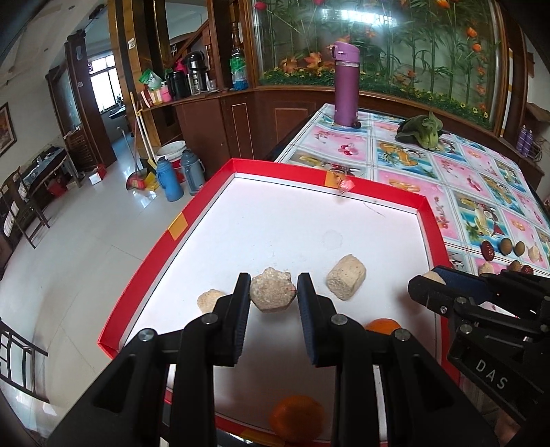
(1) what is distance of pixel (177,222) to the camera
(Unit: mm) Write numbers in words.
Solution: One hundred eighty-nine millimetres
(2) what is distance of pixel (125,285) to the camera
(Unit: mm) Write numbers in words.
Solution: One thousand forty-three millimetres
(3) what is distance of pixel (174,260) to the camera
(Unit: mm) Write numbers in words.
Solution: One hundred eighty-seven millimetres
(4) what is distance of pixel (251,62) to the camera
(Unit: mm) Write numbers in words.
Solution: One thousand seventy-seven millimetres
